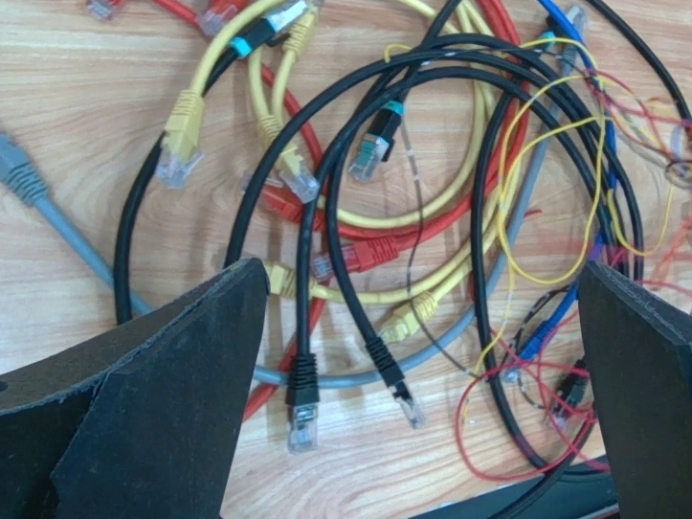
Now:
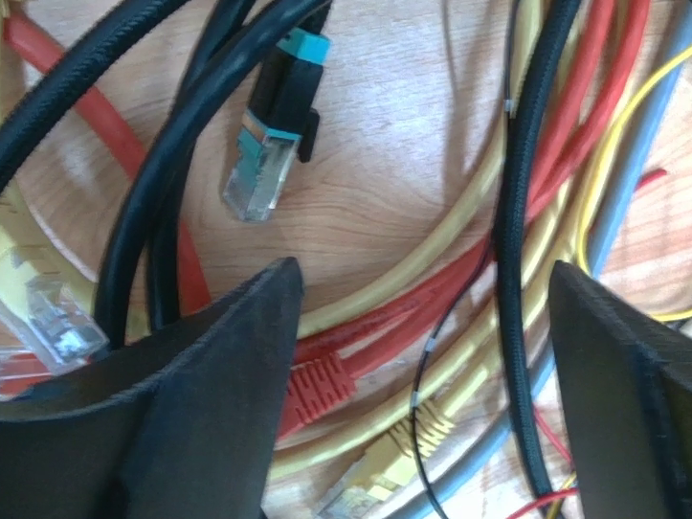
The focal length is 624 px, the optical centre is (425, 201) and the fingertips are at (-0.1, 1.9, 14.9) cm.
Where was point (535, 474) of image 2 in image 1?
[486, 345]
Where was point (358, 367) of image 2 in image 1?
[402, 250]
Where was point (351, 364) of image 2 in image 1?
[401, 246]
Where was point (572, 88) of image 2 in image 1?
[496, 156]
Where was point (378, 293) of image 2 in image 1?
[412, 220]
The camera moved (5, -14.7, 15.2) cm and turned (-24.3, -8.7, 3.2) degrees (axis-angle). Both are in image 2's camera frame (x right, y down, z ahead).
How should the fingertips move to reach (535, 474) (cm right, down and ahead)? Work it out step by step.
Match in image 1: (486, 345)
Lens distortion: small
Without the rotation = (486, 345) rotated by (24.3, 8.7, -3.2) degrees = (585, 70)
Disparity in y = 70 - 474 = -404 px
Pixels from centre = 70 - 201 = -131 px
Depth = (focal length * move down - pixels from centre * move ahead) / disparity = (624 * (-14.7) - (-131) * 15.2) / (-404) = (-9172.8 - (-1991.2)) / (-404) = -7181.6 / (-404) = 17.8 cm
Right of the camera = (x - centre x) * depth / focal length = (535 - 425) * 17.8 / 624 = 3.1 cm
Down from the camera = (y - centre y) * depth / focal length = (474 - 201) * 17.8 / 624 = 7.8 cm
Offset = (right, down, depth) - fingertips = (3.1, 7.8, 17.8) - (-0.1, 1.9, 14.9) = (3.2, 5.9, 2.9) cm
Would the fingertips close on that exact spot? no
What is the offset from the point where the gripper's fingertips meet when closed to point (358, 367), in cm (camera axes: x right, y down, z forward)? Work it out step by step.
Match in image 1: (402, 250)
Lens distortion: small
Without the rotation = (402, 250) rotated by (24.3, 8.7, -3.2) degrees = (495, -26)
Disparity in y = -26 - 367 = -393 px
Pixels from centre = -26 - 201 = -227 px
Depth = (focal length * move down - pixels from centre * move ahead) / disparity = (624 * (-14.7) - (-227) * 15.2) / (-393) = (-9172.8 - (-3450.4)) / (-393) = -5722.4 / (-393) = 14.6 cm
Right of the camera = (x - centre x) * depth / focal length = (358 - 425) * 14.6 / 624 = -1.6 cm
Down from the camera = (y - centre y) * depth / focal length = (367 - 201) * 14.6 / 624 = 3.9 cm
Offset = (right, down, depth) - fingertips = (-1.6, 3.9, 14.6) - (-0.1, 1.9, 14.9) = (-1.5, 2.0, -0.3) cm
Would the fingertips close on that exact spot? maybe
